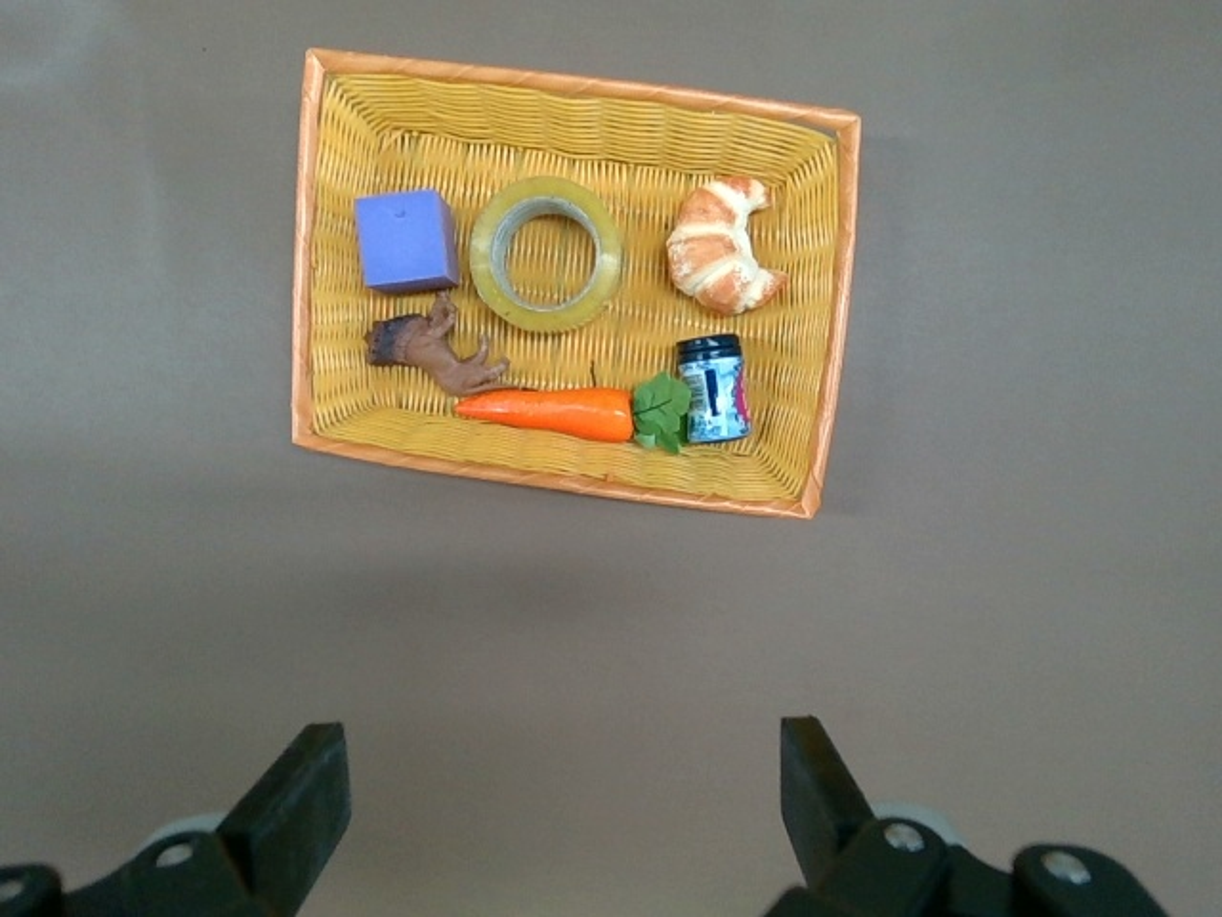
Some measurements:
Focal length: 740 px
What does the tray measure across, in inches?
16
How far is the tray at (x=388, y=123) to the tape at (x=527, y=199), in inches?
5
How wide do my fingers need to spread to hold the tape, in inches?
4
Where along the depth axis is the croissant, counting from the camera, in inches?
21
